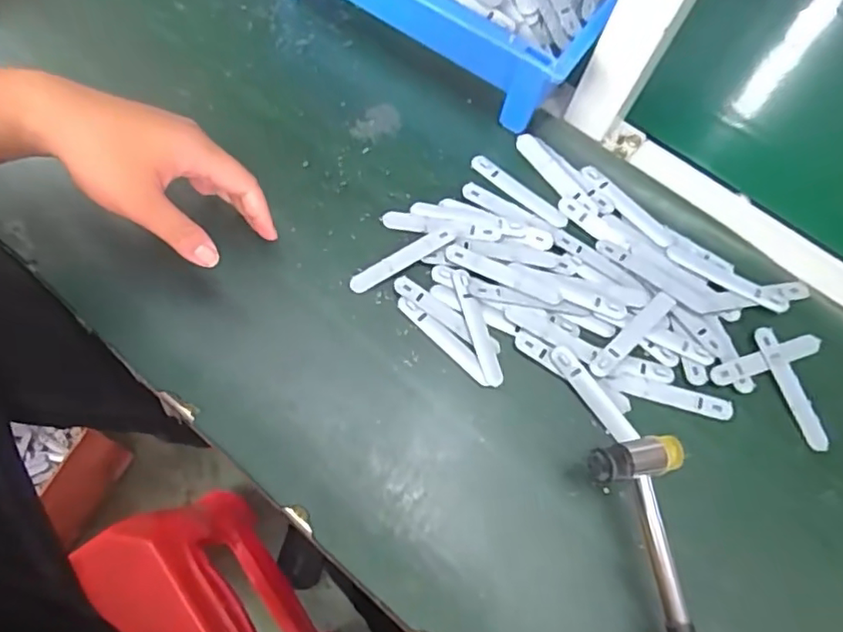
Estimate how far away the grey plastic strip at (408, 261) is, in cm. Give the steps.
Edge pixels: (351, 290), (449, 232)
True span ≈ 9.3 cm
Apparent span = √((449 - 351)² + (290 - 232)²) = 114 px
Focal length ≈ 610 px
Depth = focal length × true span / apparent span = 610 × 9.3 / 114 = 49.8 cm
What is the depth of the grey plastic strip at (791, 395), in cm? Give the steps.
Edge pixels: (766, 327), (828, 450)
True span ≈ 10.3 cm
Apparent span = √((828 - 766)² + (450 - 327)²) = 138 px
Depth = focal length × true span / apparent span = 610 × 10.3 / 138 = 45.5 cm
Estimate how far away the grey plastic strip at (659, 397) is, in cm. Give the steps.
Edge pixels: (601, 381), (733, 410)
True span ≈ 10.1 cm
Apparent span = √((733 - 601)² + (410 - 381)²) = 135 px
Depth = focal length × true span / apparent span = 610 × 10.1 / 135 = 45.6 cm
